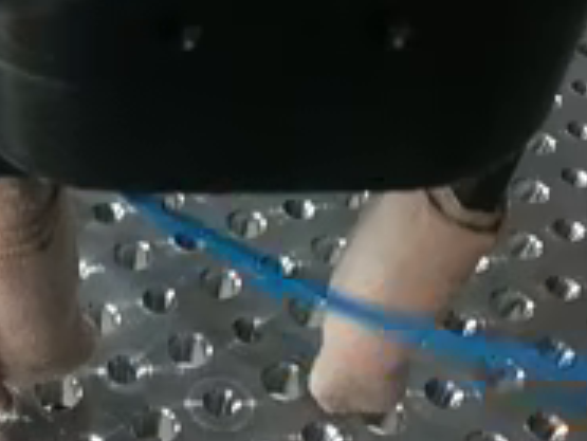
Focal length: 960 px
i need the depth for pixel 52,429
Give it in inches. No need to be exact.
roughly 7in
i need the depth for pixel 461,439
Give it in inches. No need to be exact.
roughly 7in
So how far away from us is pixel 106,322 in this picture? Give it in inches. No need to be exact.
roughly 8in
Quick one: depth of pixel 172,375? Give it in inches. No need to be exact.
roughly 7in
